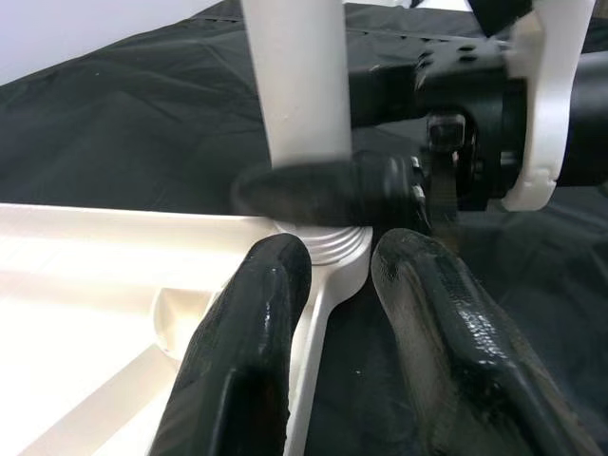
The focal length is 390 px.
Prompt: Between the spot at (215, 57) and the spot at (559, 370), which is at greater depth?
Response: spot at (215, 57)

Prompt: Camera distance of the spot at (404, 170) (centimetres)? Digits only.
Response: 14.0

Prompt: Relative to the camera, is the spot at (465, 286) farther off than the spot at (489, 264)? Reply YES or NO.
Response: NO

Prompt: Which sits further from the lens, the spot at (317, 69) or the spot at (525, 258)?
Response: spot at (525, 258)

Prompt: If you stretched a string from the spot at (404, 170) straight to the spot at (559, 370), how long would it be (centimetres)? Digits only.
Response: 11.9

